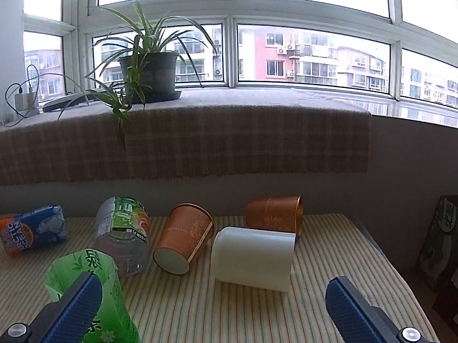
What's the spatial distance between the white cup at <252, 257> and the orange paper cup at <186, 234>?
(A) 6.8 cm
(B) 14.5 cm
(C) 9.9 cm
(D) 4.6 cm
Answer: C
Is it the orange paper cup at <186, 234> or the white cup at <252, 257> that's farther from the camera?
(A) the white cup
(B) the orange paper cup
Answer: B
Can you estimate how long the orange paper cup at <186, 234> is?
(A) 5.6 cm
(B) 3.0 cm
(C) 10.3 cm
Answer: C
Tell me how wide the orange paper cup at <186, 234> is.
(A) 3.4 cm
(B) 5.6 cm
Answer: B
